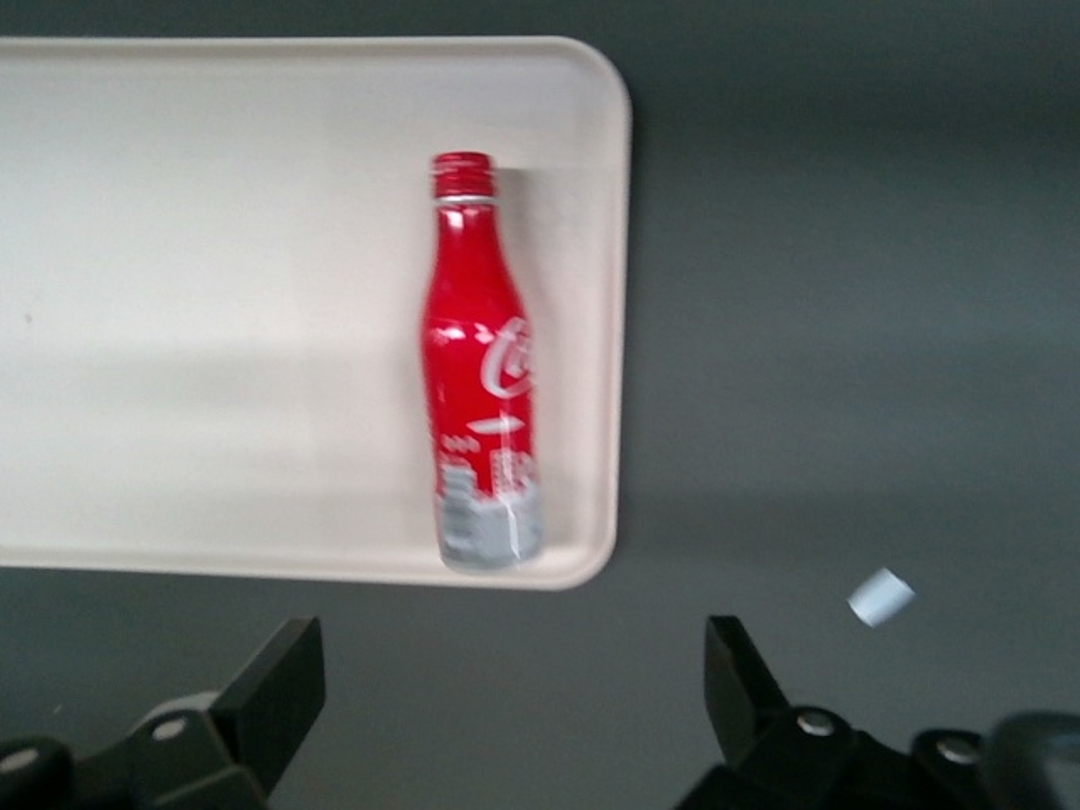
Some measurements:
Zoomed in at the bottom of this image and scrolling up, which of the bottle seen at (475, 329) or the red cap seen at (463, 172) comes into view first?
=> the bottle
Which would take less wrapping paper to cover completely, the bottle seen at (475, 329) or the red cap seen at (463, 172)?
=> the red cap
To spot the tray seen at (215, 203) near the beginning of an edge-to-edge sweep of the photo, should the sweep begin at the left or right edge?
=> left
Discarding the one that sits lower in the picture, which of the bottle seen at (475, 329) or the red cap seen at (463, 172) is kept?
=> the red cap
Is it false that the bottle seen at (475, 329) is bigger than the red cap seen at (463, 172) in real life?
=> no
